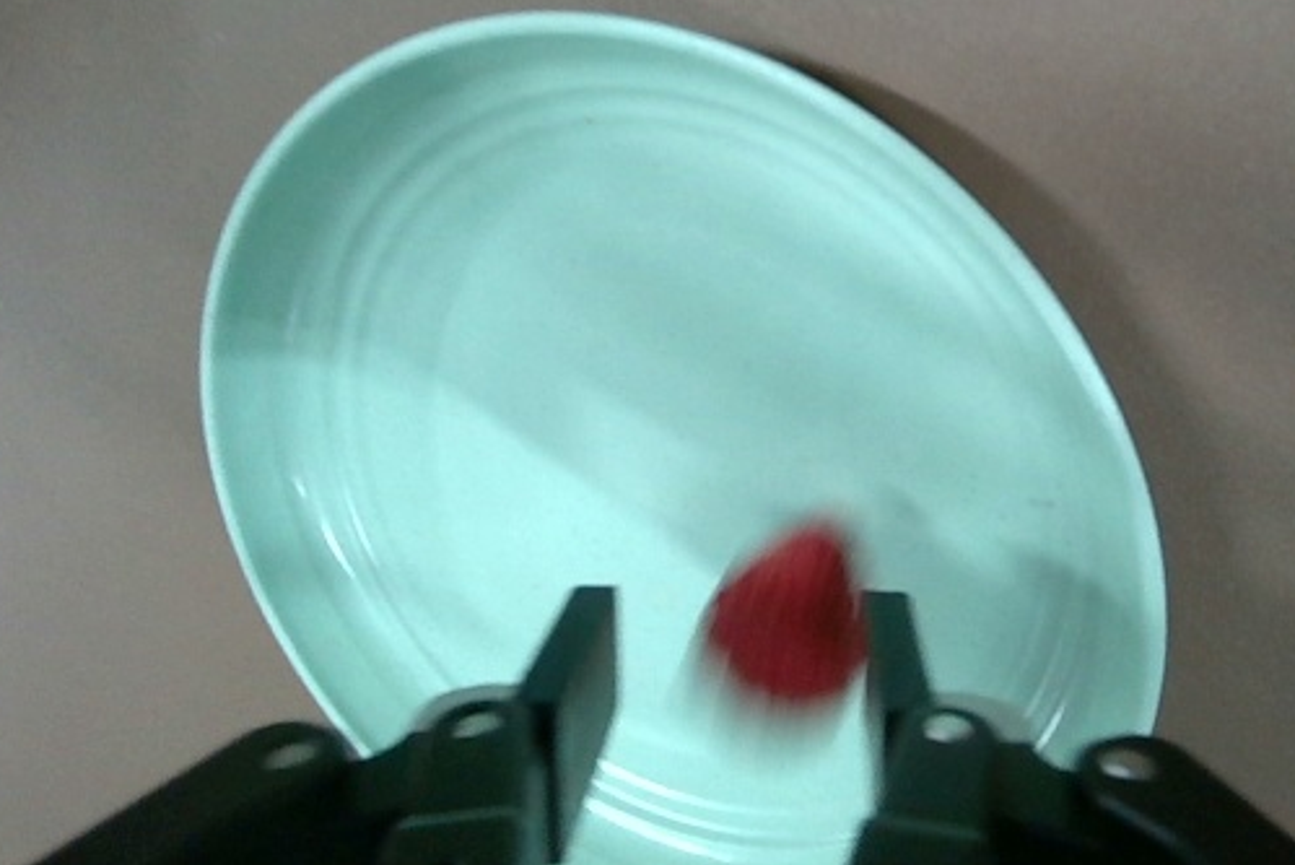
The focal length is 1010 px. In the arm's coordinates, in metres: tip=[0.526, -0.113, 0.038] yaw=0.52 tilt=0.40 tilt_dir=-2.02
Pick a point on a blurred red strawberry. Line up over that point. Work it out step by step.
Blurred red strawberry: at (785, 614)
Spot straight below the gripper: (774, 619)
Gap right in the image ≈ 0.001 m
Gap up in the image ≈ 0.000 m
Image right, in the arm's axes = (cos(yaw), sin(yaw)) = (cos(0.52), sin(0.52)) = (0.868, 0.497)
Image up, in the arm's axes = (-sin(yaw), cos(yaw)) = (-0.497, 0.868)
Move = gap right × image right + gap up × image up = 0.001 × (0.868, 0.497) + 0.000 × (-0.497, 0.868) = (0.001, 0.000) m
Goal = tip + move = (0.526, -0.113) + (0.001, 0.000) = (0.527, -0.113) m
Distance to move = √(0.001² + 0.000²) = 0.001 m
Lined up to begin with (within 0.02 m)? 0.001 < 0.02, so yes
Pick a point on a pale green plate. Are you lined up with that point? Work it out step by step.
Pale green plate: at (608, 318)
Spot straight below the gripper: (774, 619)
Gap right in the image ≈ -0.042 m
Gap up in the image ≈ 0.046 m
Image right, in the arm's axes = (cos(yaw), sin(yaw)) = (cos(0.52), sin(0.52)) = (0.868, 0.497)
Image up, in the arm's axes = (-sin(yaw), cos(yaw)) = (-0.497, 0.868)
Move = gap right × image right + gap up × image up = -0.042 × (0.868, 0.497) + 0.046 × (-0.497, 0.868) = (-0.059, 0.019) m
Goal = tip + move = (0.526, -0.113) + (-0.059, 0.019) = (0.467, -0.094) m
Distance to move = √((-0.059)² + 0.019²) = 0.062 m
Lined up (within 0.02 m)? 0.062 ≥ 0.02, so no
